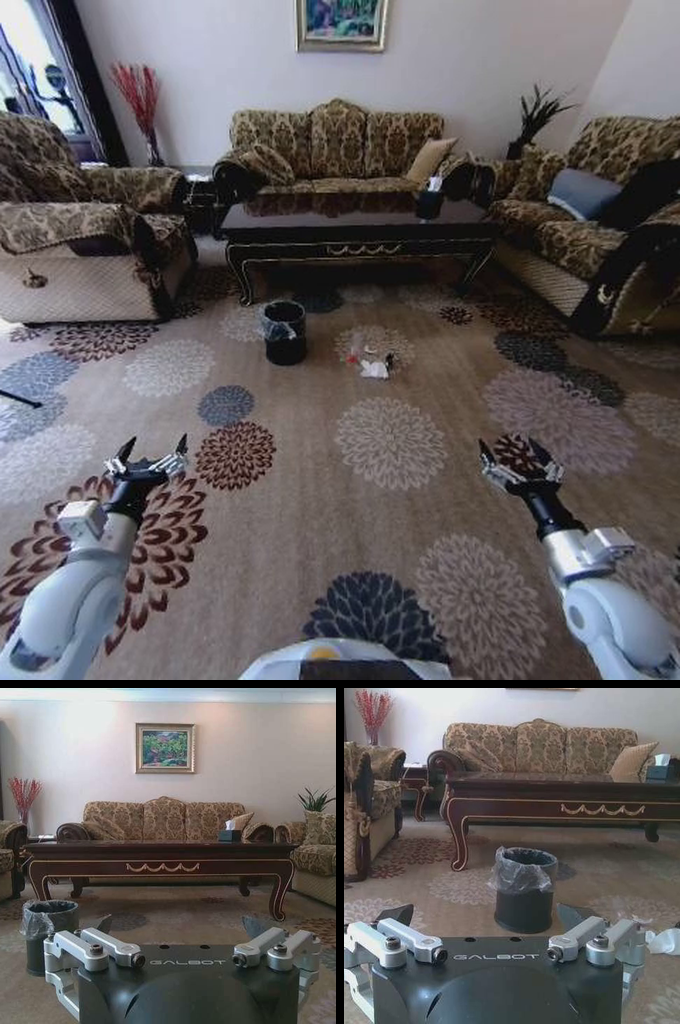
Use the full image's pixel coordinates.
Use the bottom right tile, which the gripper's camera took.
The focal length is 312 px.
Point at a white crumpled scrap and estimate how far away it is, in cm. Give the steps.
Pixel: (671, 942)
Edge pixels: (669, 954), (671, 927)
Size in pixels = sqrt((671 - 669)^2 + (954 - 927)^2) = 27 px
Actual size: about 9.0 cm
Distance = focal length * actual size / size in pixels = 312 * 9.0 / 27 = 104.0 cm
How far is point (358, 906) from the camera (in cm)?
129.4
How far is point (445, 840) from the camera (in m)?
2.31
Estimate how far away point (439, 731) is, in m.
3.49
